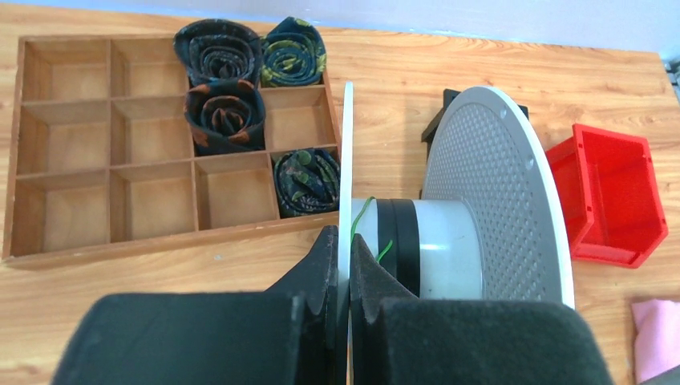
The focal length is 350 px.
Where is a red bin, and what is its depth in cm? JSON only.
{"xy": [609, 196], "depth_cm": 52.3}
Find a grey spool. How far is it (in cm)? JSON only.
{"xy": [489, 184], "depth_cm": 14.4}
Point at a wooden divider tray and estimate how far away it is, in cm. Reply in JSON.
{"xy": [160, 239], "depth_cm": 35.4}
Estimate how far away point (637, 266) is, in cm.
47.5
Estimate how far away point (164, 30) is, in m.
0.48
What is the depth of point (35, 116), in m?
0.39
